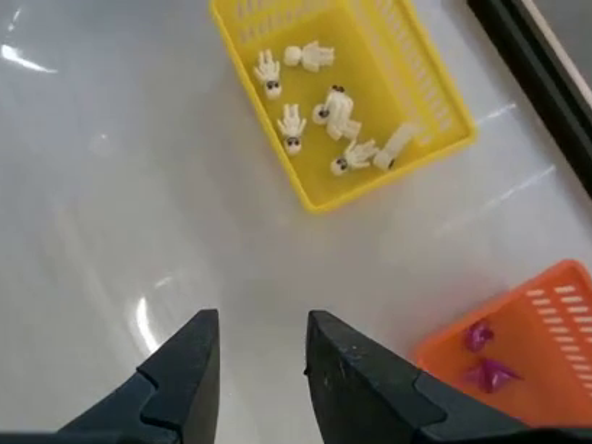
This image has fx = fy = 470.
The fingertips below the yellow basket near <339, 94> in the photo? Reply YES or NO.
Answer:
YES.
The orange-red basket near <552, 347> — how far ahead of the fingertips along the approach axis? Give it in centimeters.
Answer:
Close to 17.7 centimeters.
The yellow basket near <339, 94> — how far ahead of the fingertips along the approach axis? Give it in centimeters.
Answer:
Close to 24.1 centimeters.
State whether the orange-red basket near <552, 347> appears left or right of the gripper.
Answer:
It's right for the orange-red basket near <552, 347>.
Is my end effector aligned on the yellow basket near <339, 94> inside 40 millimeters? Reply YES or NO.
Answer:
NO.
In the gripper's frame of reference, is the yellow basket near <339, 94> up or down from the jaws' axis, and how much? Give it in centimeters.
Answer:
Move the gripper 4.7 centimeters up.
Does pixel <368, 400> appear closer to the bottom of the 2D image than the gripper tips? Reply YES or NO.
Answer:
YES.
